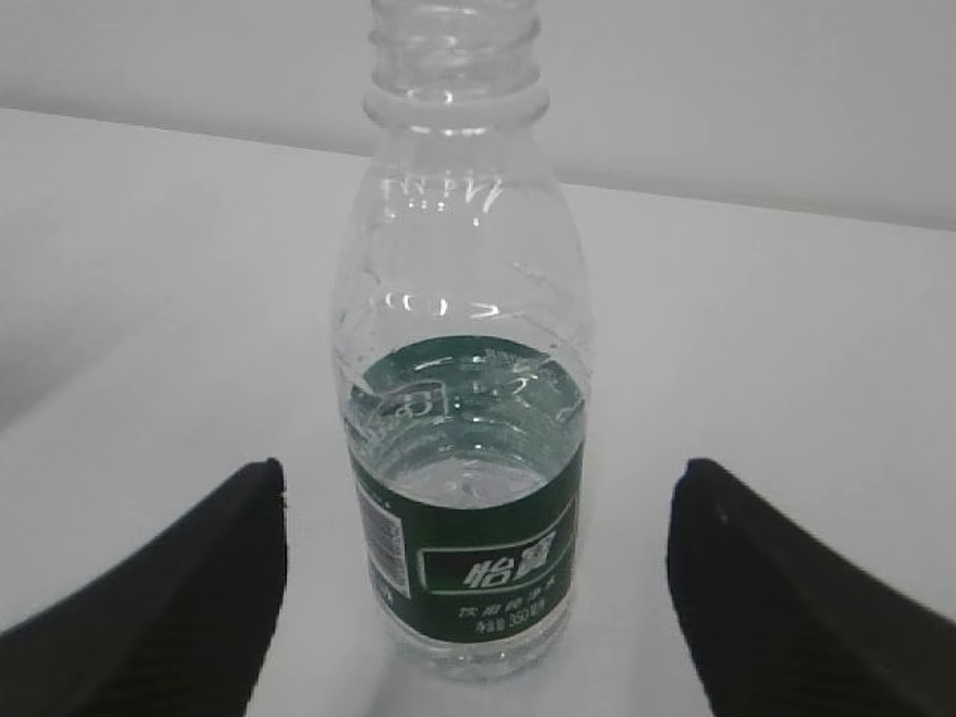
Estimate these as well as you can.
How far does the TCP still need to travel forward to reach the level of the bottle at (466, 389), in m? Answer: 0.032 m.
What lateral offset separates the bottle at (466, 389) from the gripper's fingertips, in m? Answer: Left by 0.001 m.
